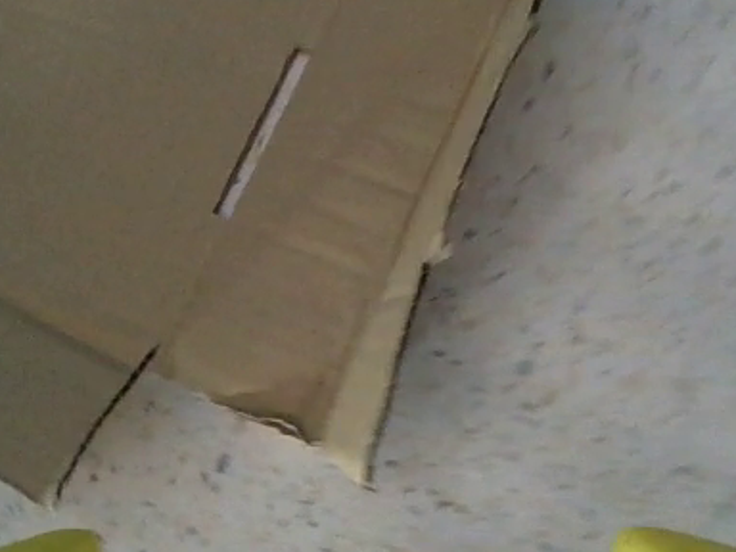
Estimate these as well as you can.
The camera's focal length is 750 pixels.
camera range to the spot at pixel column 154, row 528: 20.4cm
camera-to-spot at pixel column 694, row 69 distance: 20.0cm
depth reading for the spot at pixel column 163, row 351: 21.9cm
